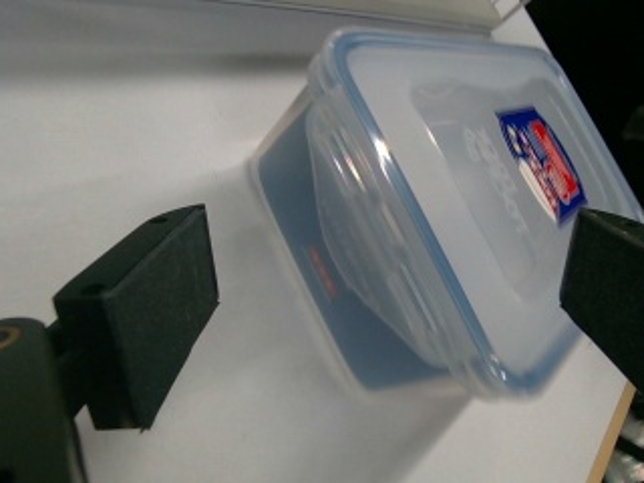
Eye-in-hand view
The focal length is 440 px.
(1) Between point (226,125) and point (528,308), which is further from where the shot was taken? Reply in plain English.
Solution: It would be point (226,125).
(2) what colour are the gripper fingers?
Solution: Black or very dark grey
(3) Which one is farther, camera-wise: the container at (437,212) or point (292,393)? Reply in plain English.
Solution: Point (292,393) is further.
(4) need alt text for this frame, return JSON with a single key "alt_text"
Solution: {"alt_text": "Clear plastic lidded container on a white surface between two dark gripper fingers"}
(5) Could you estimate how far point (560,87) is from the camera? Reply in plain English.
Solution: The camera is 0.228 m from point (560,87).
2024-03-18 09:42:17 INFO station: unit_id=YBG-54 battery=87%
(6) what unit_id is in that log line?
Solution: YBG-54
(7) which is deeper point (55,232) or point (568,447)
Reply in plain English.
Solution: Point (568,447), it's more distant.
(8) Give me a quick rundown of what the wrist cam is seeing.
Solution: A clear plastic food container with a clip-on lid is on a white surface, with a dark gripper finger on either side of it. The lid has a blue and red label, and the container looks tilted in the frame. The image is a bit blurry, and the top right corner is dark.
